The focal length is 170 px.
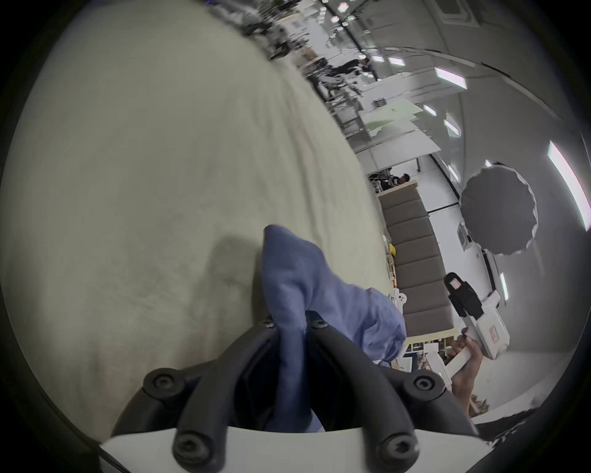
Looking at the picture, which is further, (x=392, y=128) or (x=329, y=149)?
(x=392, y=128)

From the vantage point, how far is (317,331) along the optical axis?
8.1 centimetres

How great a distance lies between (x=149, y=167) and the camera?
0.08 meters

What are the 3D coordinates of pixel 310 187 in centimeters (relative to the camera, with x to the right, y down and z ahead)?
(2.3, -7.7, 26.7)

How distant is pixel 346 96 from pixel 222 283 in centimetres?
434.1

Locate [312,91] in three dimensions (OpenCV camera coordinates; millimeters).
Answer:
(78, -688, 640)

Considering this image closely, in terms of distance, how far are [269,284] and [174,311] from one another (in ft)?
0.20

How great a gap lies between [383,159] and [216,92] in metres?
3.32

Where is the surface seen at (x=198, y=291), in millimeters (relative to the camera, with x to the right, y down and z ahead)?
(-60, 33, 93)

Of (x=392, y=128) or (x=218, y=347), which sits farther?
(x=392, y=128)

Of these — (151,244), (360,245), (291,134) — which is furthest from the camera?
(360,245)

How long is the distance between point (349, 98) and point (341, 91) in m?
0.28

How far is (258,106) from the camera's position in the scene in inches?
7.94

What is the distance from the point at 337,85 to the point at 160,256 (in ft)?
14.39

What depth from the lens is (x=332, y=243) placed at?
28.2 centimetres

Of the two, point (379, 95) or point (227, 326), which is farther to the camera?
point (379, 95)

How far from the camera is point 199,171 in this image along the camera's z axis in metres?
0.11

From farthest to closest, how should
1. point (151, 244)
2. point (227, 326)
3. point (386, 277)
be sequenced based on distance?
point (386, 277) → point (227, 326) → point (151, 244)

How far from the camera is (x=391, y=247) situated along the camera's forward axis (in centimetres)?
102.8

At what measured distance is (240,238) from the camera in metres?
0.13

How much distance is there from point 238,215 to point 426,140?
143.27 inches

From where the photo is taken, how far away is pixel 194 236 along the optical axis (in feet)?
0.33

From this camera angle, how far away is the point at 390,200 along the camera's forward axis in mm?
1293
